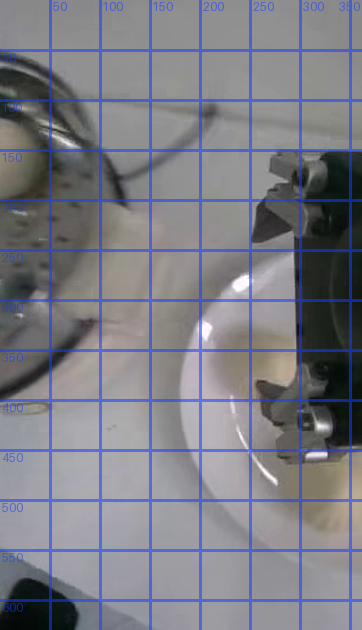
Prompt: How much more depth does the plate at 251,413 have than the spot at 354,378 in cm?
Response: The plate at 251,413 is 25.7 centimeters farther back.

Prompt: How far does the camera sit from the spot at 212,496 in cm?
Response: 38.0 centimeters.

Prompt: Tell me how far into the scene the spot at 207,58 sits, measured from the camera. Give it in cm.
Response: It's roughly 55.0 centimeters from the lens.

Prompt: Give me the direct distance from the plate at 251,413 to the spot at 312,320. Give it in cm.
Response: That's roughly 25.3 centimeters.

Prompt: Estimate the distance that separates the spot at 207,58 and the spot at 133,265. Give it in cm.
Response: 45.3 centimeters or so.

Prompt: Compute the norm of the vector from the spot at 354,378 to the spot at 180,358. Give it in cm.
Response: Somewhere around 30.4 centimeters.

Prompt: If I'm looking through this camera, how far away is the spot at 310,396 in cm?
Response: Somewhere near 15.5 centimeters.

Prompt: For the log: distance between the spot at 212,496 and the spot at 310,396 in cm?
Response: I get 27.2 centimeters.

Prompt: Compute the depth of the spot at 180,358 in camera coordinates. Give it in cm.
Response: Maybe 43.1 centimeters.

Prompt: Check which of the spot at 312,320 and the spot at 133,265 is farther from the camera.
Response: Probably the spot at 133,265.

